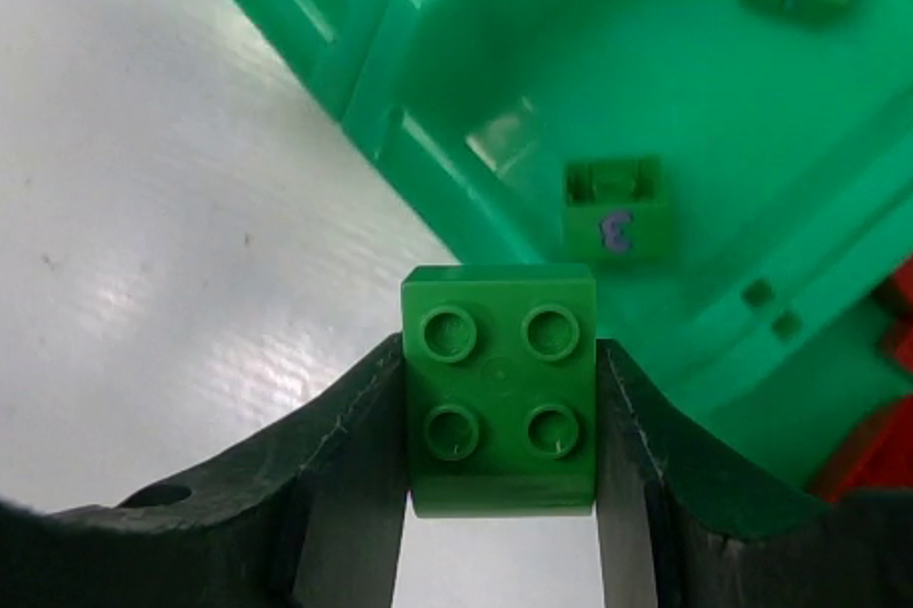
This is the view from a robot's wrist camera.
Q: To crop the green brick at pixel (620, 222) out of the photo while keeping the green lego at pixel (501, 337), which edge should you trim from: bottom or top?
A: top
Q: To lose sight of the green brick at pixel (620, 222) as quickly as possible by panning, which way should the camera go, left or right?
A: left
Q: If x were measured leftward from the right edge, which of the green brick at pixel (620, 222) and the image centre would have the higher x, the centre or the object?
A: the centre
